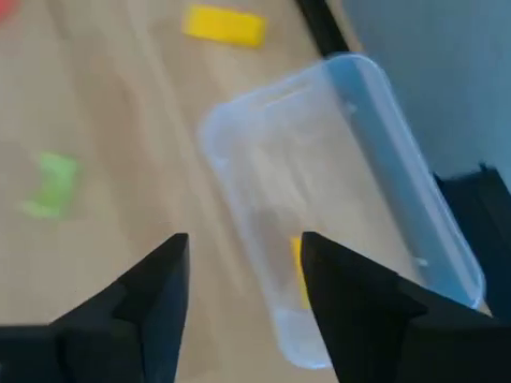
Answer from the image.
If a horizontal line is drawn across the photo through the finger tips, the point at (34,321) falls below it.
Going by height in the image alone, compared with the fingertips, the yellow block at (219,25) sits higher.
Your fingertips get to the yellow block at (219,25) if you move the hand 4 mm to the left, 89 mm up and 276 mm forward.
